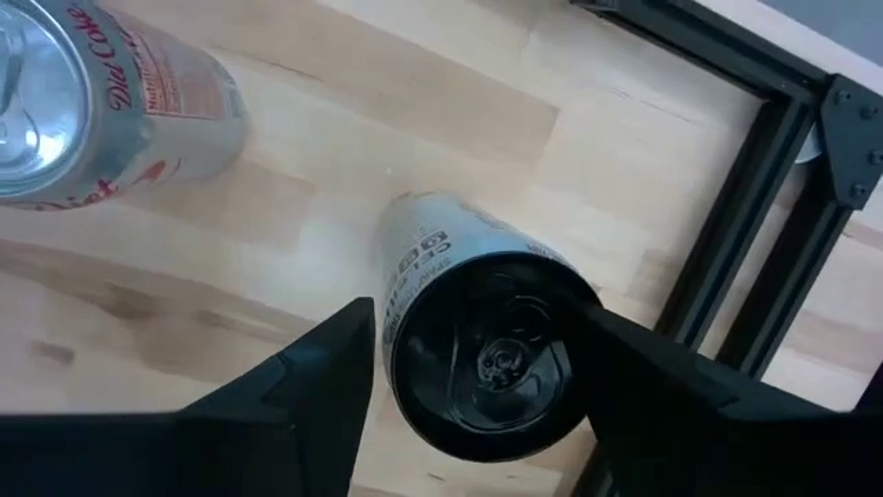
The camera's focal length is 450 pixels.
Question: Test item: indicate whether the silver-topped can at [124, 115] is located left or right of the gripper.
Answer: Left

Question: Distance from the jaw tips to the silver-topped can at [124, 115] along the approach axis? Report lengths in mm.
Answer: 32 millimeters

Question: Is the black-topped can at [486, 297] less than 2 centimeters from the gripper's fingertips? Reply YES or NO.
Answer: YES

